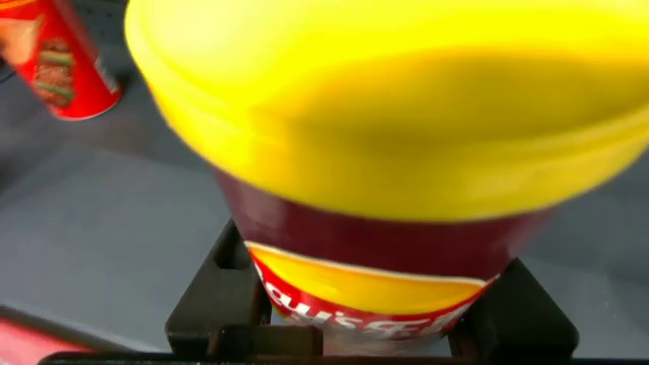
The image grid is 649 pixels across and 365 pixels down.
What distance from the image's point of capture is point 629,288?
0.242 meters

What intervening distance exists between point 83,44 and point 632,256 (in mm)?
479

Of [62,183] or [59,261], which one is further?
[62,183]

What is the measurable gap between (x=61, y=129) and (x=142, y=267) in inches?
7.34

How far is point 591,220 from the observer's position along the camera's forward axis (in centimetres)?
27.6

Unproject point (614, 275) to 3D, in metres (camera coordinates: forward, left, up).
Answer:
(0.247, -0.210, -0.067)

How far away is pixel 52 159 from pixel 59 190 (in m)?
0.040

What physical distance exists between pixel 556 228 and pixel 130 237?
1.089 feet

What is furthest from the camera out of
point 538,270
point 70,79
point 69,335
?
point 70,79

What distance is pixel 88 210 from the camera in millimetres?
266

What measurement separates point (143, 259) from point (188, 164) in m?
0.091

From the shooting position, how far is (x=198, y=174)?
29.0 centimetres

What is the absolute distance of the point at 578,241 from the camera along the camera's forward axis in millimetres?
263

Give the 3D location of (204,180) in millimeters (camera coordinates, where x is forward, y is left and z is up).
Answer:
(285, 104, 2)

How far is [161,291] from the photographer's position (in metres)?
0.226

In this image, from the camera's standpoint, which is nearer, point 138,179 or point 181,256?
point 181,256

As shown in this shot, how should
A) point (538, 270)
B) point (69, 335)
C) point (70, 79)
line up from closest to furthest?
point (69, 335) → point (538, 270) → point (70, 79)

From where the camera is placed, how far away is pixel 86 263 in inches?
9.38

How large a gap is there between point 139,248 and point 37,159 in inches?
5.80

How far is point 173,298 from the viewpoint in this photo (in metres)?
0.223

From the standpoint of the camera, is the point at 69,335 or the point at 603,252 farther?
the point at 603,252

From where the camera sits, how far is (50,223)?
257mm

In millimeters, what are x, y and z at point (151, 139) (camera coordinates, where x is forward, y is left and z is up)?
(315, 165, 41)
